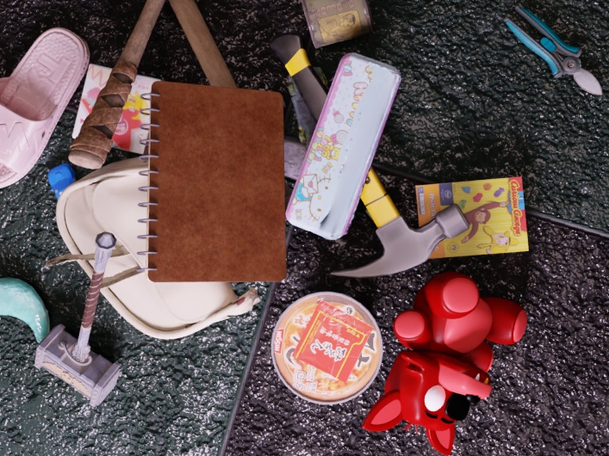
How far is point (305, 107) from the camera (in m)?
0.97
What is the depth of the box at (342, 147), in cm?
91.5
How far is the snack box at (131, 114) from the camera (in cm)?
97.7
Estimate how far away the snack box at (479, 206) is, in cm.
96.1
